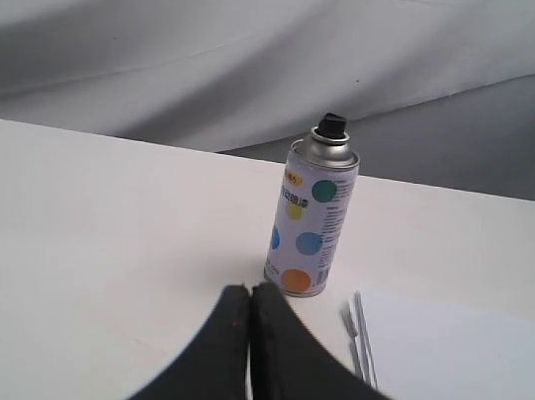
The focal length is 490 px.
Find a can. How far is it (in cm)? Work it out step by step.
Position in the image: (310, 228)
Opposite edges: (280, 195), (345, 214)
Size in the image = sqrt((345 - 280)^2 + (214 - 195)^2) = 68 px
Real size ≈ 5.6 cm
Distance from the camera = focal length * real size / size in the image = 490 * 5.6 / 68 = 40.4 cm
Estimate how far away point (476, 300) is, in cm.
47.2
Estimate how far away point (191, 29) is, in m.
0.82
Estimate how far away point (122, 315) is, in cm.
38.8
